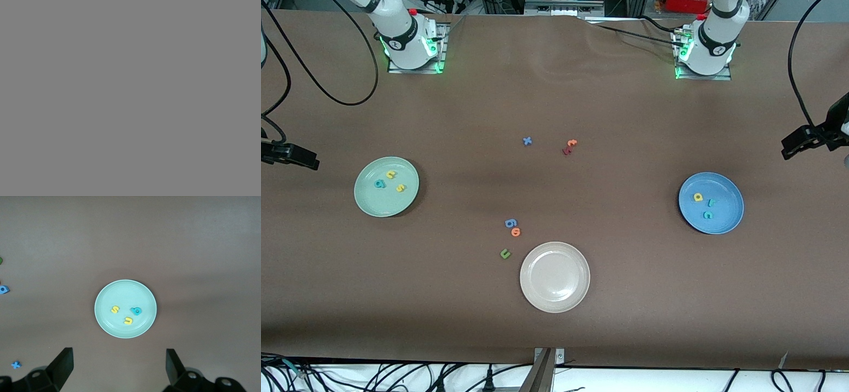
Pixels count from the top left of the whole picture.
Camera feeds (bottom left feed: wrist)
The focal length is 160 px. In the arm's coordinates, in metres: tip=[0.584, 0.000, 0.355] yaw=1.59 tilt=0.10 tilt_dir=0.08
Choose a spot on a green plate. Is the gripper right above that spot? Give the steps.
Green plate: at (106, 294)
Spot straight below the gripper: (126, 289)
Gap right in the picture ≈ -0.065 m
Gap up in the picture ≈ -0.013 m
Picture right, in the arm's axes = (cos(yaw), sin(yaw)) = (cos(1.59), sin(1.59)) = (-0.019, 1.000)
Picture up, in the arm's axes = (-sin(yaw), cos(yaw)) = (-1.000, -0.019)
Move = gap right × picture right + gap up × picture up = -0.065 × (-0.019, 1.000) + (-0.013) × (-1.000, -0.019) = (0.014, -0.065) m
Target = tip + move = (0.584, 0.000) + (0.014, -0.065) = (0.598, -0.065) m
Distance to move = √(0.014² + (-0.065)²) = 0.066 m
Lined up (within 0.02 m)? 0.066 ≥ 0.02, so no
